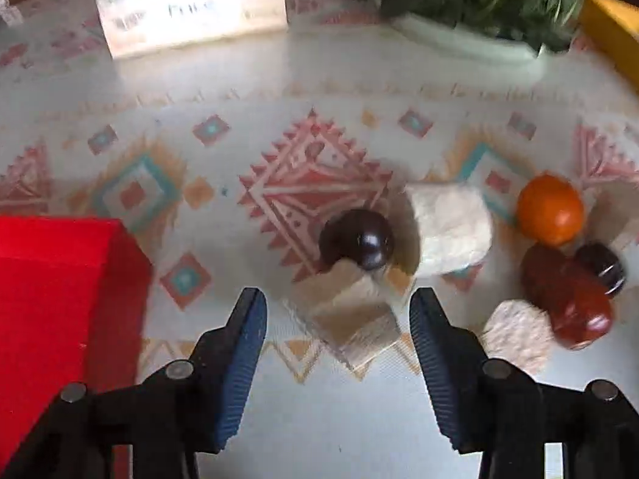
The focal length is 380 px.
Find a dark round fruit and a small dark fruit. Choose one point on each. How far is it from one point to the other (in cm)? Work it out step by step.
Dark round fruit: pixel (357, 239), depth ≈ 13.3 cm
Small dark fruit: pixel (602, 267), depth ≈ 12.5 cm
Gap in the image plane ≈ 10.3 cm
Depth gap = 13.3 - 12.5 = 0.8 cm
Distance = √(gap in the image plane² + depth gap²) = √(10.3² + 0.8²) = 10.3 cm
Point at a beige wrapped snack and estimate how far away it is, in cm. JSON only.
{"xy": [347, 313], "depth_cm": 10.5}
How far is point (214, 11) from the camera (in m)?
0.231
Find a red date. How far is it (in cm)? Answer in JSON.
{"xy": [572, 298], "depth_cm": 11.3}
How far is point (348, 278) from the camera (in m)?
0.112
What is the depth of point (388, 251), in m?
0.136
